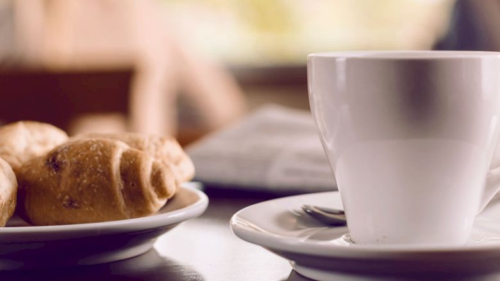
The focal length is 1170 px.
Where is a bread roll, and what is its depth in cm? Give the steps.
Location: (93, 183)
Edge pixels: (20, 188), (172, 178)
Apparent size = √((172 − 20)² + (188 − 178)²) = 152 px
Real size ≈ 6.5 cm
Depth = focal length × real size ÷ apparent size = 1170 × 6.5 ÷ 152 = 50.0 cm
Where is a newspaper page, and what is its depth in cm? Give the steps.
Location: (266, 153)
Edge pixels: (188, 153), (324, 153)
Apparent size = 324 − 188 = 136 px
Real size ≈ 8.7 cm
Depth = focal length × real size ÷ apparent size = 1170 × 8.7 ÷ 136 = 74.8 cm
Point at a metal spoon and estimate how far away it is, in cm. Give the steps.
Location: (325, 214)
Edge pixels: (302, 207), (346, 221)
Apparent size = √((346 − 302)² + (221 − 207)²) = 46 px
Real size ≈ 2.1 cm
Depth = focal length × real size ÷ apparent size = 1170 × 2.1 ÷ 46 = 53.4 cm
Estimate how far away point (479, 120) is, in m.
0.456
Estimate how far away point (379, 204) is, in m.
0.469
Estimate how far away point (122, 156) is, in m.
0.504
